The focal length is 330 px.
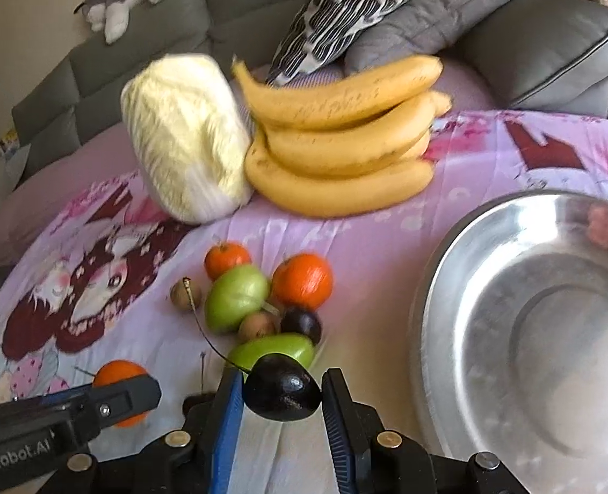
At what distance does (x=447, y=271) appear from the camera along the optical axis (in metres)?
0.180

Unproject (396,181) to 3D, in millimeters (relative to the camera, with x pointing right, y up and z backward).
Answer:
(80, 57, -274)

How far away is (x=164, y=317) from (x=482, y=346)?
0.241 meters

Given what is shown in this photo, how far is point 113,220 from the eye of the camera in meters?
0.415

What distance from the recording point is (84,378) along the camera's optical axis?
0.228 metres

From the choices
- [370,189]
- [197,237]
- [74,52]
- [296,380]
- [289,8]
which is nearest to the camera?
[296,380]

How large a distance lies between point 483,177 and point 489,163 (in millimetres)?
27

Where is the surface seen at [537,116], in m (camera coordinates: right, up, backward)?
(0.312, 0.185, -0.336)

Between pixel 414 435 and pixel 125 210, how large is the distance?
449 millimetres

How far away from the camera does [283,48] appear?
0.561 m

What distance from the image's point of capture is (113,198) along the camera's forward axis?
490 mm

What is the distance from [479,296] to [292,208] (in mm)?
172

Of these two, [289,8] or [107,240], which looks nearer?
[107,240]

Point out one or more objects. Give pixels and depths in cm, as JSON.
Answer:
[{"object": "dark plum", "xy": [282, 395], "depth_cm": 10.6}, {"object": "steel bowl", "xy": [450, 288], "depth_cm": 18.0}]

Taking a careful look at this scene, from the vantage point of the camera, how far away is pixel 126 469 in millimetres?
61

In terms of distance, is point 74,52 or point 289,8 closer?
point 289,8

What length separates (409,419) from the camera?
5.90 inches

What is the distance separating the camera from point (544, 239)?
7.72 inches
